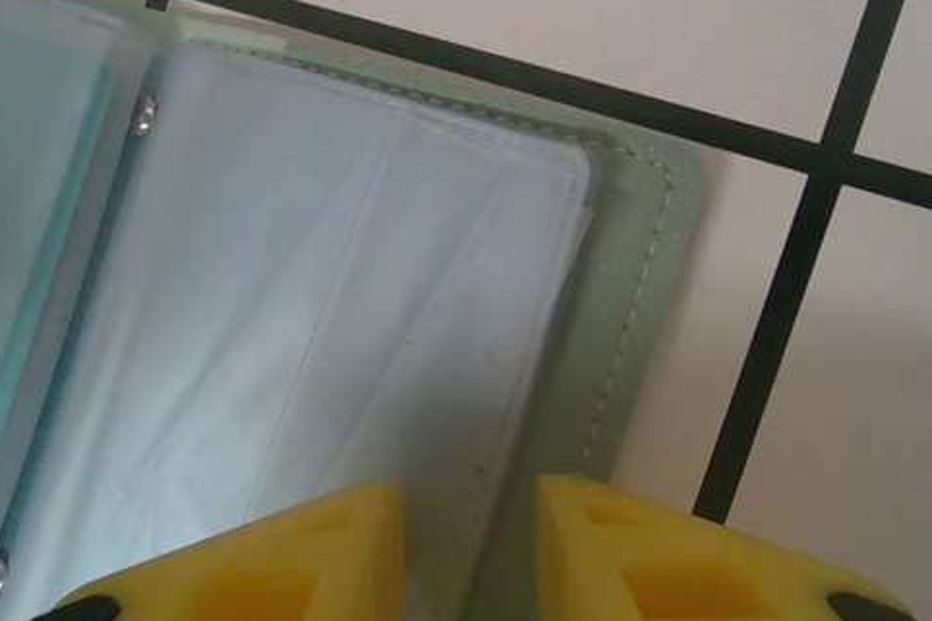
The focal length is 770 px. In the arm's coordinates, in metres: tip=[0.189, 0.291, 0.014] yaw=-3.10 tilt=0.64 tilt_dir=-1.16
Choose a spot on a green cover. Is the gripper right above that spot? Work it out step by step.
Green cover: at (627, 267)
Where the gripper would land: (471, 516)
Error right in the picture ≈ 0.020 m
Error up in the picture ≈ 0.030 m
Picture right, in the arm's axes = (cos(yaw), sin(yaw)) = (cos(-3.10), sin(-3.10)) = (-0.999, -0.042)
Picture up, in the arm's axes = (-sin(yaw), cos(yaw)) = (0.042, -0.999)
Move = error right * picture right + error up * picture up = 0.020 * (-0.999, -0.042) + 0.030 * (0.042, -0.999) = (-0.019, -0.031) m
Target = tip + move = (0.189, 0.291) + (-0.019, -0.031) = (0.170, 0.260) m
Distance to move = sqrt((-0.019)^2 + (-0.031)^2) = 0.036 m
Lined up (within 0.02 m)? 0.036 >= 0.02, so no
